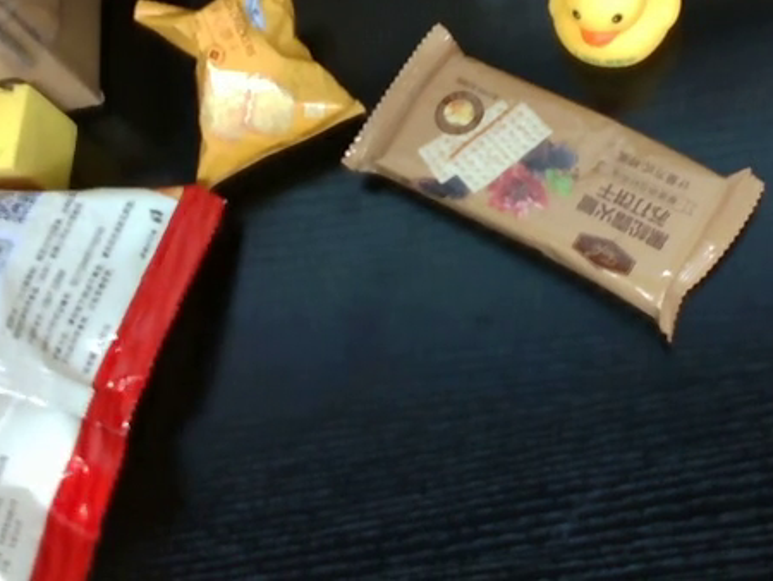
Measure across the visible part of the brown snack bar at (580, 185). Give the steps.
Physical size ≈ 13.4 cm
Edges: (393, 85), (717, 259)
Size in pixels = √((717 - 393)² + (259 - 85)²) = 368 px
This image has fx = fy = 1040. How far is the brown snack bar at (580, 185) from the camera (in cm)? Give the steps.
Depth = focal length · physical size / size in pixels = 1040 · 13.4 / 368 = 37.9 cm
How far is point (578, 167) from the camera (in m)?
0.360
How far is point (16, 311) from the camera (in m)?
0.356
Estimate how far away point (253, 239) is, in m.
0.394
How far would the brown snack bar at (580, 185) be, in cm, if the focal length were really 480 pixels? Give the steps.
Depth = focal length · physical size / size in pixels = 480 · 13.4 / 368 = 17.5 cm
